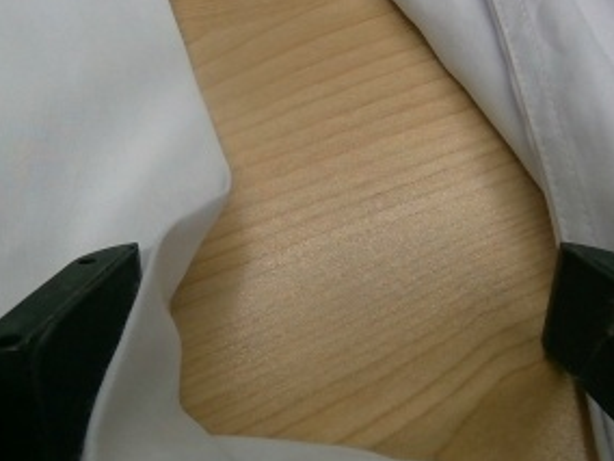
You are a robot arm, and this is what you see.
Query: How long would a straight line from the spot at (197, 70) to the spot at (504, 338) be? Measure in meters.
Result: Straight line: 0.107 m.
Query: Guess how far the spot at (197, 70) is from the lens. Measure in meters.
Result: Around 0.136 m.
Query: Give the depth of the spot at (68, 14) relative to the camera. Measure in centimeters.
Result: 12.1 cm or so.
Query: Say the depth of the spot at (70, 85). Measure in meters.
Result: About 0.104 m from the camera.
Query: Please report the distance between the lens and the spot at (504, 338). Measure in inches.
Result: The depth is 3.9 in.
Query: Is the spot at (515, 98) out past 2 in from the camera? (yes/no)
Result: yes
